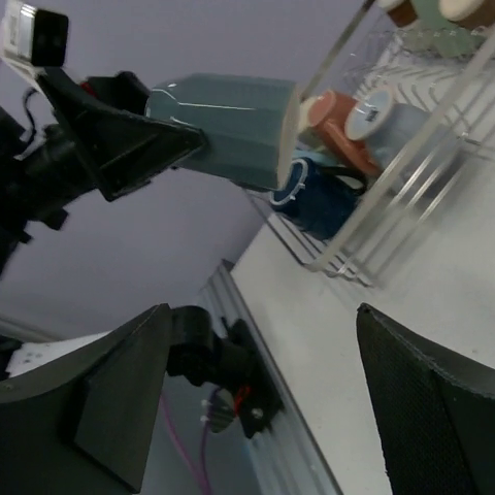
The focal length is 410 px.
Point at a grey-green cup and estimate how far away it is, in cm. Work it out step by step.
Location: (248, 116)
Edges: (217, 174), (225, 76)
Apparent size = √((225 - 217)² + (174 - 76)²) = 98 px
Real size ≈ 7.1 cm
Depth = focal length × real size / apparent size = 410 × 7.1 / 98 = 29.7 cm
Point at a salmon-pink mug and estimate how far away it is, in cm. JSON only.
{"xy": [332, 107], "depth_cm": 48.4}
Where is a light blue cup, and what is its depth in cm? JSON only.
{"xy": [383, 123], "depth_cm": 41.5}
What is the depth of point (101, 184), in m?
0.29
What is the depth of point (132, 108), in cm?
36.7
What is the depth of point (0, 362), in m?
0.51
